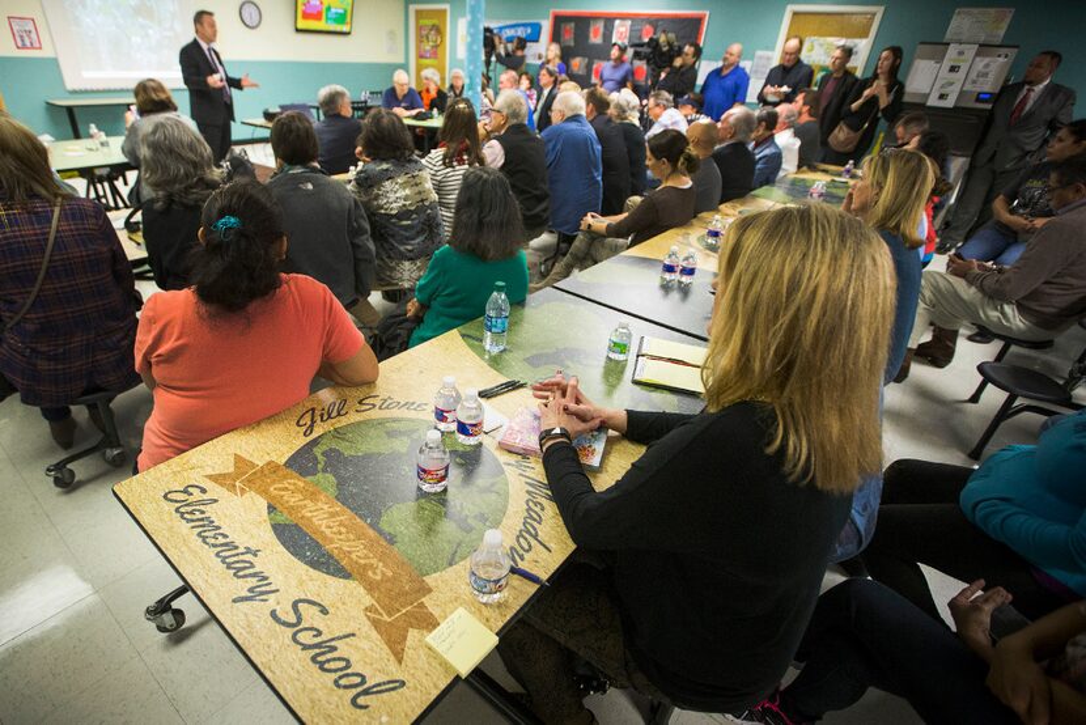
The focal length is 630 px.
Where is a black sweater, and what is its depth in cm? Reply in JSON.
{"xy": [705, 550], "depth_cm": 91.5}
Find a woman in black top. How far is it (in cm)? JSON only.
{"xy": [722, 480], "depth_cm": 87.2}
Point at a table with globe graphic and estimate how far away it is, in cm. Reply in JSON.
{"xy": [365, 516], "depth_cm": 110.0}
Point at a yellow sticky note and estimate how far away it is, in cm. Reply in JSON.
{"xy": [462, 641], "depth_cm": 91.1}
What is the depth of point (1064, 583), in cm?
126.5
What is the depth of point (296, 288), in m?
1.284
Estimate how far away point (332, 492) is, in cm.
114.0
